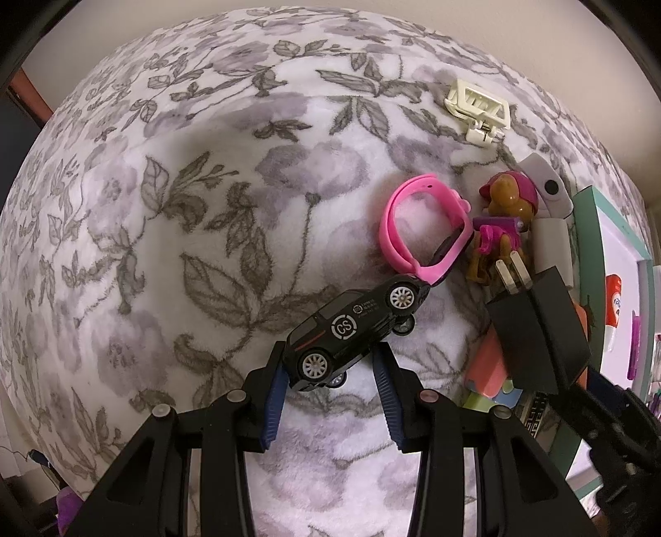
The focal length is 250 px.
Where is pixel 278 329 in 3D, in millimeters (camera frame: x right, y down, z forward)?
(-26, 23, 125)

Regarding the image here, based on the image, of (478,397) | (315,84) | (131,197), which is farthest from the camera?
(315,84)

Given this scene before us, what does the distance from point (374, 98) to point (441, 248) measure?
129mm

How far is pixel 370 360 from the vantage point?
0.124 metres

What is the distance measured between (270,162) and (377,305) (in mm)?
109

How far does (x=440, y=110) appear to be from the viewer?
0.155m

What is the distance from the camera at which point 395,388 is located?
83 millimetres

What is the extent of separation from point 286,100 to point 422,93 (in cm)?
11.3

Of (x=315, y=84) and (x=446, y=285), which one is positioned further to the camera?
(x=315, y=84)

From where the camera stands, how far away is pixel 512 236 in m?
0.106

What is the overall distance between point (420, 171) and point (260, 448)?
0.167 meters

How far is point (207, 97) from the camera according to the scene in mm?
154

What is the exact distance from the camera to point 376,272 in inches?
5.21

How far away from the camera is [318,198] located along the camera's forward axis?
0.138 metres

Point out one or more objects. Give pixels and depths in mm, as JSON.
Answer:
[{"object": "floral blanket", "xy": [186, 206], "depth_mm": 135}, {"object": "cream hair clip", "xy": [479, 109], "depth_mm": 133}, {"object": "black toy car", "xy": [355, 331], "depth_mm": 99}, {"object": "pink wristband", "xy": [421, 231], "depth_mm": 137}]

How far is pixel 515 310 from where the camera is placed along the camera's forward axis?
0.304ft

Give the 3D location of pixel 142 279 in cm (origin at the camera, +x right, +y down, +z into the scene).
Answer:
(-11.5, -0.3, 12.6)
